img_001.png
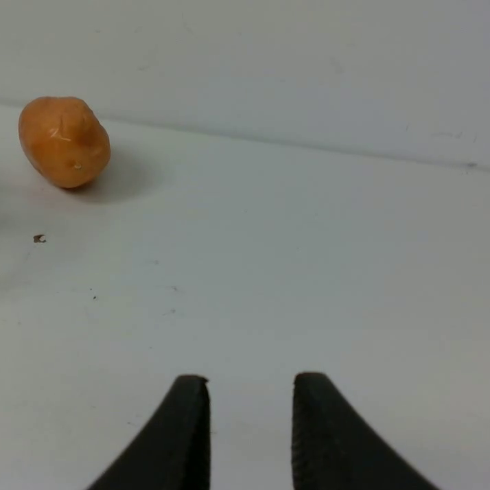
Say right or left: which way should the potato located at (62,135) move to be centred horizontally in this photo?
right

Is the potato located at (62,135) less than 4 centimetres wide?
no

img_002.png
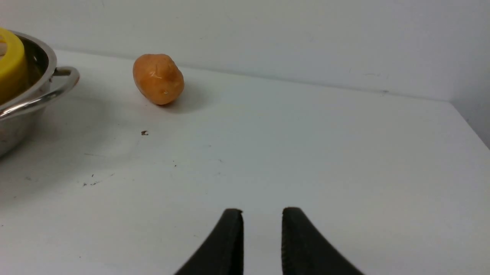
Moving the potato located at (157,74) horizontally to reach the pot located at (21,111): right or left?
left

